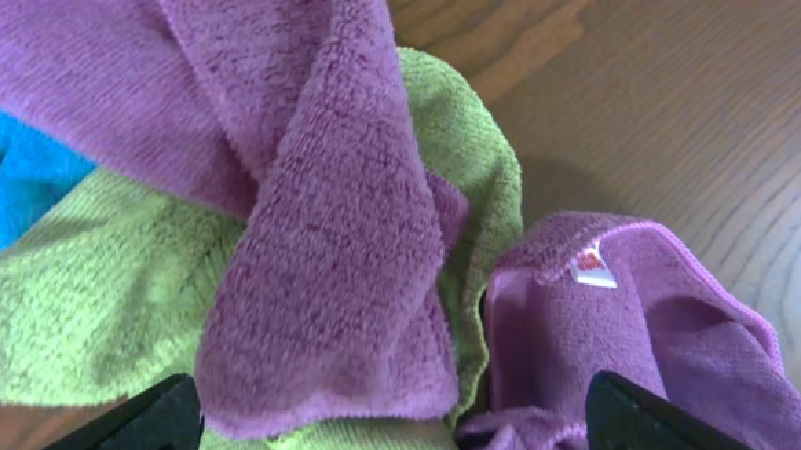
Should you shift left or right to be lined up with the violet cloth located at (664, 330)? right
After a 20 cm push forward along its pointing axis, is the end effector still shy of the violet cloth located at (664, 330)? (yes/no) no
Please give the three-axis offset from the jaws to the blue cloth located at (15, 171). [cm] 13.4 cm left, then 3.0 cm up, then 8.3 cm forward
